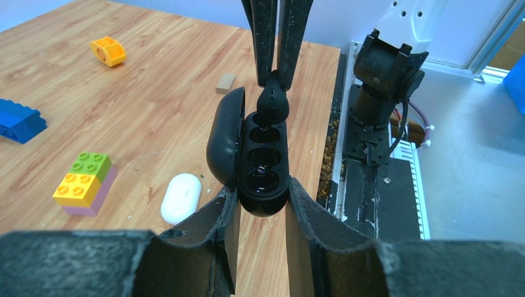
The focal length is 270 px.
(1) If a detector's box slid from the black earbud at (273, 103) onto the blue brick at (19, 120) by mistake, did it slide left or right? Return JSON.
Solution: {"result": "left"}
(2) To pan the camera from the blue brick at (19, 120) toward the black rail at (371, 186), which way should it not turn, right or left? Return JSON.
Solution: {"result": "left"}
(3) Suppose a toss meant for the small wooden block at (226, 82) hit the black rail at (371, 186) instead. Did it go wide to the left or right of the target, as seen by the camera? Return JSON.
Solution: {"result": "right"}
